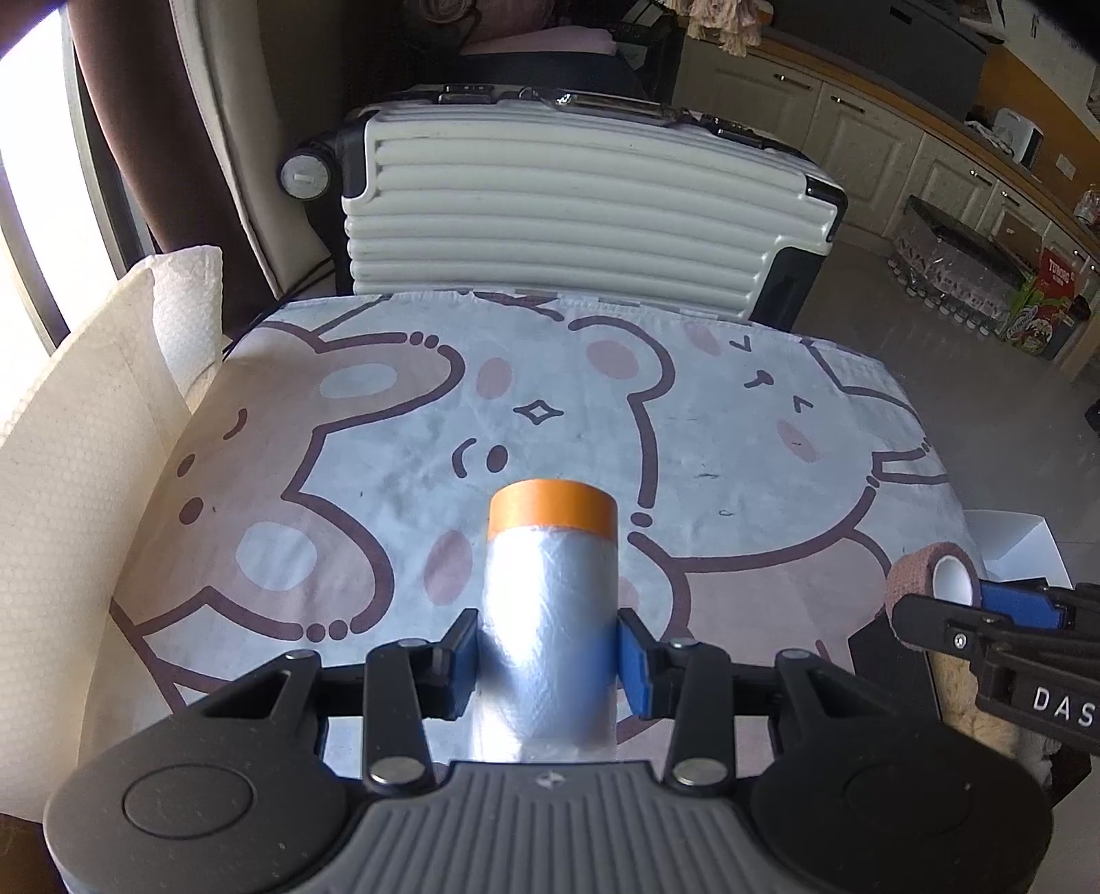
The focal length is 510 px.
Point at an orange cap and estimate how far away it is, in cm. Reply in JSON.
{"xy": [536, 500], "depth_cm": 14.7}
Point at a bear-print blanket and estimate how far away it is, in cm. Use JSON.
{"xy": [318, 507], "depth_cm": 32.7}
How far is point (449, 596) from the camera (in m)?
0.30
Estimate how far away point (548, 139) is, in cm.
35.1
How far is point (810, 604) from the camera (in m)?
0.32
